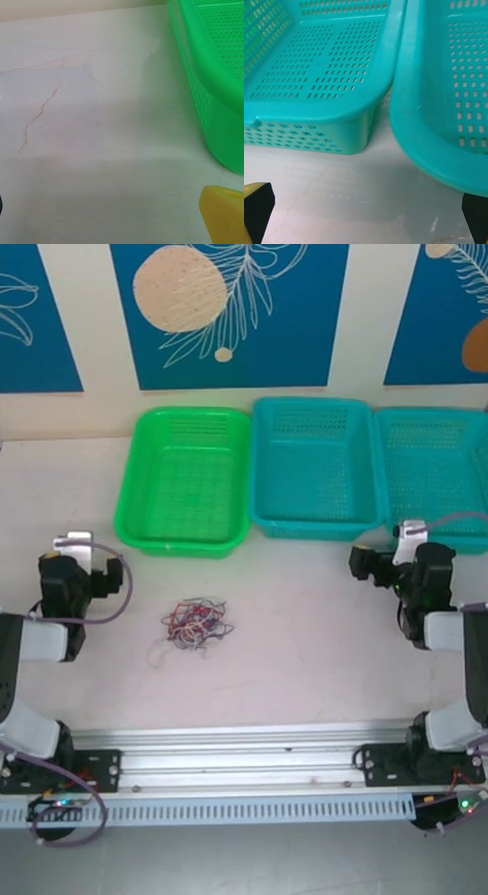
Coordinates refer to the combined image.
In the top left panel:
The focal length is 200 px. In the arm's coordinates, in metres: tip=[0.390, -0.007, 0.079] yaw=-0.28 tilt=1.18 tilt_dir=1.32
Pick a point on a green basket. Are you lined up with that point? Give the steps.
Green basket: at (218, 117)
Where the gripper would land if lowered straight down: (107, 230)
Error right in the picture: about 0.075 m
Error up in the picture: about 0.049 m
Picture right, in the arm's axes = (cos(yaw), sin(yaw)) = (cos(-0.28), sin(-0.28)) = (0.961, -0.276)
Picture up, in the arm's axes = (-sin(yaw), cos(yaw)) = (0.276, 0.961)
Move = error right * picture right + error up * picture up = 0.075 * (0.961, -0.276) + 0.049 * (0.276, 0.961) = (0.086, 0.026) m
Target = tip + move = (0.390, -0.007) + (0.086, 0.026) = (0.476, 0.019) m
Distance to move = sqrt(0.086^2 + 0.026^2) = 0.090 m
Lined up (within 0.02 m)? 0.090 >= 0.02, so no
